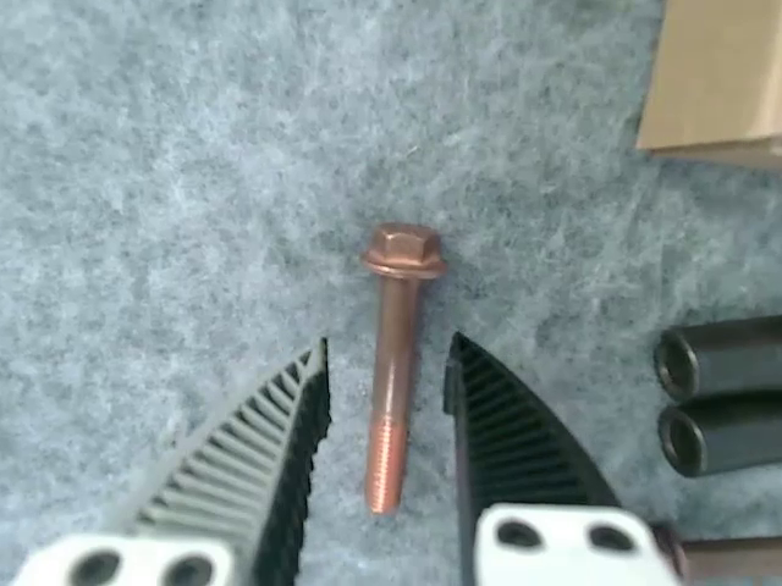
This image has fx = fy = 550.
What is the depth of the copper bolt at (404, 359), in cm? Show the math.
True span ≈ 6.0 cm
Edge pixels: (403, 225), (405, 463)
Apparent span = sqrt((405 - 403)^2 + (463 - 225)^2) = 238 px
Depth = focal length * true span / apparent span = 550 * 6.0 / 238 = 13.9 cm
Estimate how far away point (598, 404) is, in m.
0.141
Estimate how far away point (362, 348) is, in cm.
13.5
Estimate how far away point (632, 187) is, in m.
0.129
